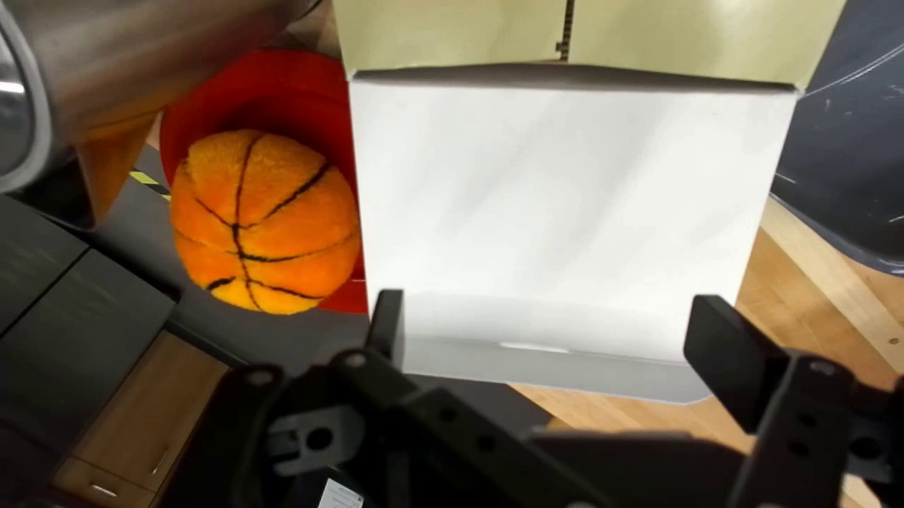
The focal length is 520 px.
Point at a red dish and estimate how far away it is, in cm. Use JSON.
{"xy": [277, 94], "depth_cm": 36.9}
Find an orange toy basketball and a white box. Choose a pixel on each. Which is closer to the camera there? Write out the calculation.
Orange toy basketball: pixel (265, 214), depth ~ 34.0 cm
White box: pixel (563, 180), depth ~ 19.5 cm
Compare the depths: 19.5 < 34.0
Answer: white box
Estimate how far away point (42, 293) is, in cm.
187.1
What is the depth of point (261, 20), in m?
0.256
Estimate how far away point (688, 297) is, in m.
0.213
